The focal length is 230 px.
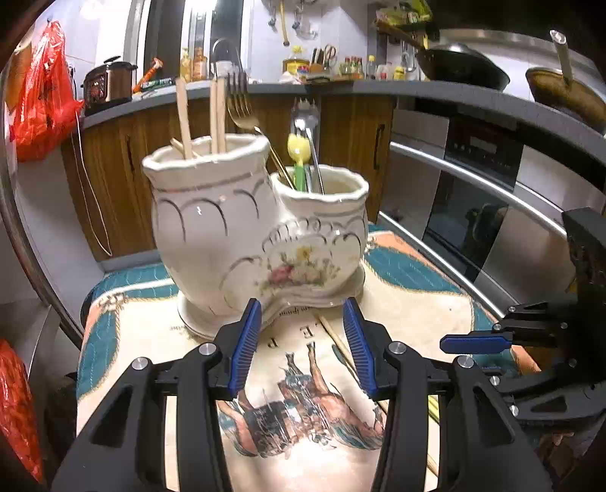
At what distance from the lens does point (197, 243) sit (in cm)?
12.2

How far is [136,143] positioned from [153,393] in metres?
1.014

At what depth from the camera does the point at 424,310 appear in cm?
21.7

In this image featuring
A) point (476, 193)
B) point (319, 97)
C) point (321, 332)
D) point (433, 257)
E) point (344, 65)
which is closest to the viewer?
point (321, 332)

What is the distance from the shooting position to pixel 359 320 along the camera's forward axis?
0.329 ft

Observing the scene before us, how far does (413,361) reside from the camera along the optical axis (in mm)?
69

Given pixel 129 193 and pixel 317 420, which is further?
pixel 129 193

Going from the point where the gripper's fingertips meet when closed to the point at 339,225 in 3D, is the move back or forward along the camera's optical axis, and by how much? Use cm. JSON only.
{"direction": "forward", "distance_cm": 3.4}

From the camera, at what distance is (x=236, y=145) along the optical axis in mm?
160

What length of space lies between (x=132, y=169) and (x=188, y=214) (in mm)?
960

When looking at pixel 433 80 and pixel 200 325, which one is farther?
pixel 433 80

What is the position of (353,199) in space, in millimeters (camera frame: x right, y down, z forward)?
(37, -34, 157)

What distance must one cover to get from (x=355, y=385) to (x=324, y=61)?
1.559 m

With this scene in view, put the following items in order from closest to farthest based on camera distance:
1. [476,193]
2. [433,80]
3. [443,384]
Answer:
[443,384] < [476,193] < [433,80]

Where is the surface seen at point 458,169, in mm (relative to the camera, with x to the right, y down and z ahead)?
(323, -162, 379)

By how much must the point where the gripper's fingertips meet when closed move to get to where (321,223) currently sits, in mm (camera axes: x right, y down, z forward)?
(15, -52, 31)

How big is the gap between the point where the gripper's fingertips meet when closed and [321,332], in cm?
8.3

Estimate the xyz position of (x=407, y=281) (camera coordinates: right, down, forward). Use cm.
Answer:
(12.7, 3.9, 25.5)

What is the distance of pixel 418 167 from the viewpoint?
52.7 cm

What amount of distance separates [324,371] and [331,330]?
39 mm

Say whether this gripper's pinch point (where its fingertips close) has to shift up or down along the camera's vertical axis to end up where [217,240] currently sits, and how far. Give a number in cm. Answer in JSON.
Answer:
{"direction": "up", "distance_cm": 3.9}

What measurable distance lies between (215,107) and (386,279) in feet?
0.813

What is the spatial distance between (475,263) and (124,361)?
62.3cm

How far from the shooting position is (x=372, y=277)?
0.866ft

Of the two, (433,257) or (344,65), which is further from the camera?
(344,65)

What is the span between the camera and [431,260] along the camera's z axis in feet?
1.651

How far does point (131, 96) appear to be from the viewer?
0.741 metres
